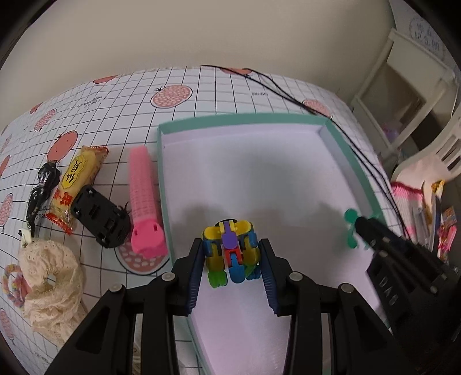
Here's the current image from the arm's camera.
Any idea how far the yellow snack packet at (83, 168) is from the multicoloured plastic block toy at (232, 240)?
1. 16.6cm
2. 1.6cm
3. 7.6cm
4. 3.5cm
1.
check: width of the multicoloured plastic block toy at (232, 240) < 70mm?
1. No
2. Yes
2.
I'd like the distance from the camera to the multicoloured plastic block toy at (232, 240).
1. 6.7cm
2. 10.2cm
2.
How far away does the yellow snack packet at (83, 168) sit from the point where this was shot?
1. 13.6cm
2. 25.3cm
1.
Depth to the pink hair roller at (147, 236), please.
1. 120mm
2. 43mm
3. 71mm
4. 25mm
1.
